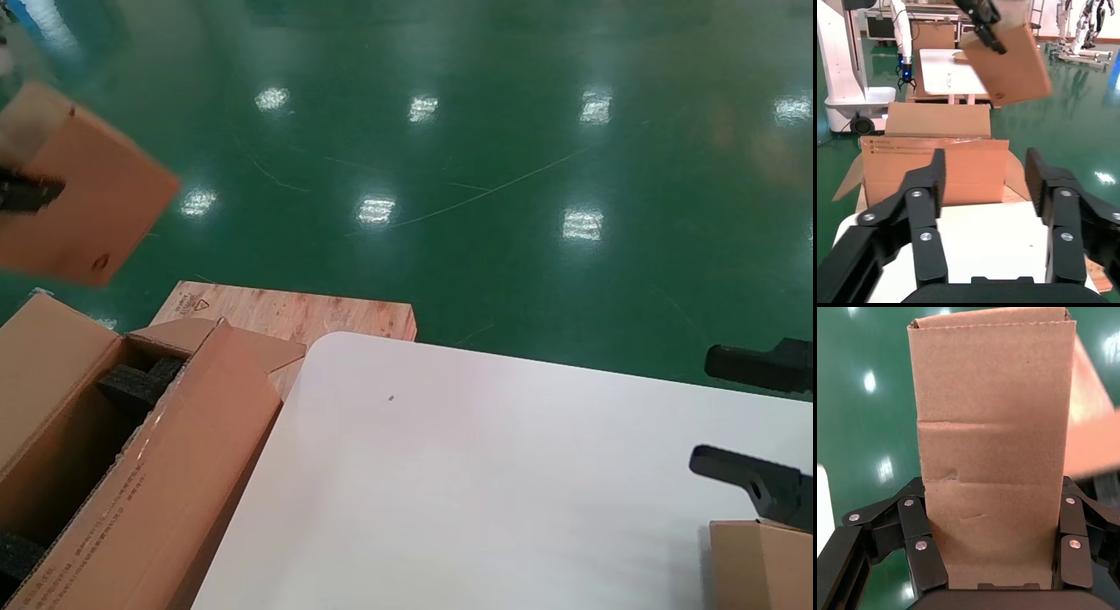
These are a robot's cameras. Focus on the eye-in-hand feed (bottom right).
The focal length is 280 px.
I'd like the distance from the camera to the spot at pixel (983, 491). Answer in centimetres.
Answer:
Approximately 10.9 cm.
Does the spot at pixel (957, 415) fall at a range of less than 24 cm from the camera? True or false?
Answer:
True
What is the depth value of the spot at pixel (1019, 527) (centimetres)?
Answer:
The spot at pixel (1019, 527) sits about 11.3 cm away.
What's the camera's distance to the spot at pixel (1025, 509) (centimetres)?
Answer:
Maybe 11.0 cm.
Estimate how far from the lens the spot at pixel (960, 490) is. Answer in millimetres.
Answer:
The camera is 111 mm from the spot at pixel (960, 490).
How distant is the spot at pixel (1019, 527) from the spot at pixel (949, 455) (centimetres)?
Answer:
Roughly 4.2 cm in a straight line.
